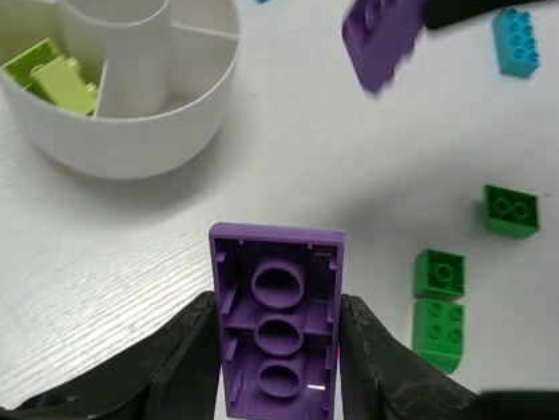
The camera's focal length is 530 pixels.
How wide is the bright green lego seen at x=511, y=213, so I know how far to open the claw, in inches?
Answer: 1.4
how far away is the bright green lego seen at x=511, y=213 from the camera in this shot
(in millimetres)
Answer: 418
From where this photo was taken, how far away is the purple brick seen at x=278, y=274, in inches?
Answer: 5.4
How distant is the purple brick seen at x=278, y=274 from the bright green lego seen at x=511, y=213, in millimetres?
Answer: 332
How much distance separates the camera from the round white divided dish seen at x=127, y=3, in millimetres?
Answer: 313
